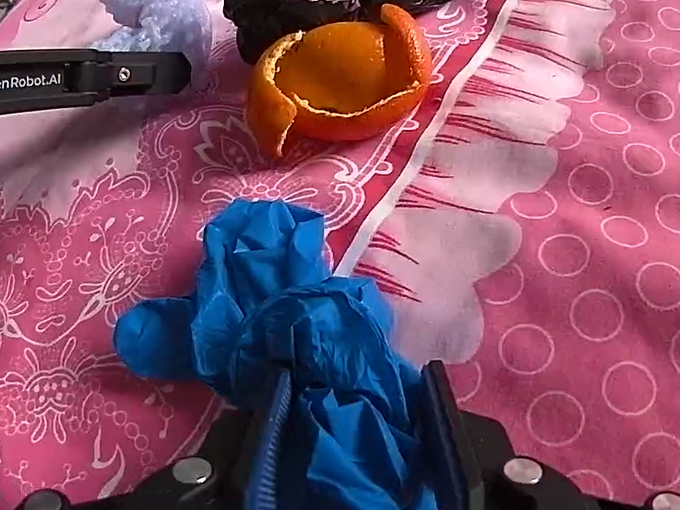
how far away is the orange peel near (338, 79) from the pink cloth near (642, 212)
Just about 11.0 cm.

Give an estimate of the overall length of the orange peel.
About 6.7 cm.

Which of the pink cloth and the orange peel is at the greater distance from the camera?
The orange peel lies farther out.

